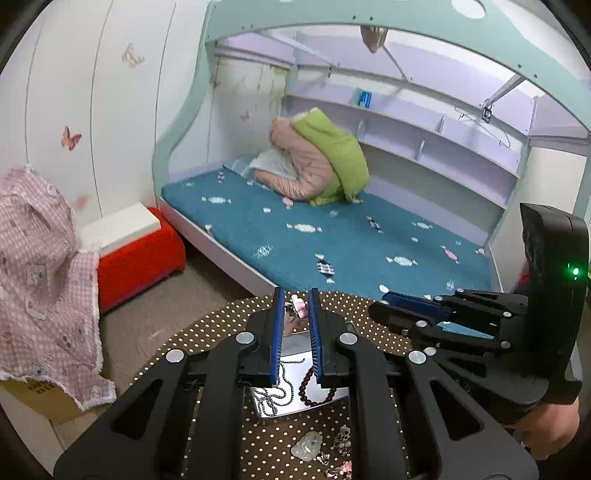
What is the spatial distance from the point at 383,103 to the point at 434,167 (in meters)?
0.570

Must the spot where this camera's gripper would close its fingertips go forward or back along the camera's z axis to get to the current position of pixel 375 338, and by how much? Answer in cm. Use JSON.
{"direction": "forward", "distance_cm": 19.6}

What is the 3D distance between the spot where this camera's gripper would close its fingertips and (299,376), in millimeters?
199

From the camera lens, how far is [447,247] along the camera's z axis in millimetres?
1186

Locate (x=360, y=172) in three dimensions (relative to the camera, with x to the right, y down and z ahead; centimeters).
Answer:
(40.1, -40.2, 132.7)

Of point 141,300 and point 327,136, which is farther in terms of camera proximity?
point 327,136

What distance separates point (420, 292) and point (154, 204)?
1.540 meters

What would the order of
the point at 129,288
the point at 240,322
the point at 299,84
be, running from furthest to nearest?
1. the point at 299,84
2. the point at 129,288
3. the point at 240,322

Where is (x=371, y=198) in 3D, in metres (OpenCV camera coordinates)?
(0.551, -0.287, 1.575)

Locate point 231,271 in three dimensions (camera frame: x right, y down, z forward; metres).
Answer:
(-0.283, 0.148, 0.960)

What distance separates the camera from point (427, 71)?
1017 mm

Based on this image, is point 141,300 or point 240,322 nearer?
point 240,322

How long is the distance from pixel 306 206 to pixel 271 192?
24.9cm

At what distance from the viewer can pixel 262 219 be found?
110.8cm

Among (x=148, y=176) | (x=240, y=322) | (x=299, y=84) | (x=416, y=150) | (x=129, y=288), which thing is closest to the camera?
(x=240, y=322)

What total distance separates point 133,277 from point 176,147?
0.798 metres

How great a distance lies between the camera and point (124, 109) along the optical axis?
2.542ft

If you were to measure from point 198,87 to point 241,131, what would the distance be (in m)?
0.527

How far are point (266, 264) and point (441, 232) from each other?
123.4cm

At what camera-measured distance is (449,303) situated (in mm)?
143

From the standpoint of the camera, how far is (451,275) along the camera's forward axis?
3.132ft

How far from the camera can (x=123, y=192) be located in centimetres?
100.6

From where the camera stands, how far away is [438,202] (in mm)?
1371

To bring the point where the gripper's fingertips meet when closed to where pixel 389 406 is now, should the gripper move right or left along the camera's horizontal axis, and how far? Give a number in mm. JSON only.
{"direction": "right", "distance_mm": 24}

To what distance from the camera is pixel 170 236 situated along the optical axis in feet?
3.442

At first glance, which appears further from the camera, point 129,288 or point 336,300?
point 129,288

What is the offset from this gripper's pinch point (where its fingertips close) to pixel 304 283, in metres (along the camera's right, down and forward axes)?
(0.030, 0.128, 0.671)
